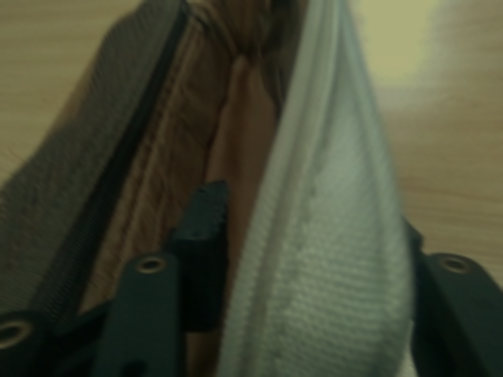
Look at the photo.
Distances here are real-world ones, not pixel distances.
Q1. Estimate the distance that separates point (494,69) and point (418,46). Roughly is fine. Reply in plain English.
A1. About 5 centimetres.

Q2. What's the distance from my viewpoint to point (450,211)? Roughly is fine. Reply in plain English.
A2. 15 centimetres, roughly.

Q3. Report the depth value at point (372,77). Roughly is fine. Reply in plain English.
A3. Approximately 21 centimetres.

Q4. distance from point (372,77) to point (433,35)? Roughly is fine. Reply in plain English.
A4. About 6 centimetres.

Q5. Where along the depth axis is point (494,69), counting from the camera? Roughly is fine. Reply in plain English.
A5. It's 19 centimetres away.

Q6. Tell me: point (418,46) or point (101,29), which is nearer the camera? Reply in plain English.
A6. That would be point (418,46).

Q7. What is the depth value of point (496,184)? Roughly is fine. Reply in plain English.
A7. Maybe 15 centimetres.

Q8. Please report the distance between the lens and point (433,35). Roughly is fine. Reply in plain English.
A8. About 22 centimetres from the camera.

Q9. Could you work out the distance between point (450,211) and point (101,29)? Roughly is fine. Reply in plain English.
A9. Looks like 31 centimetres.

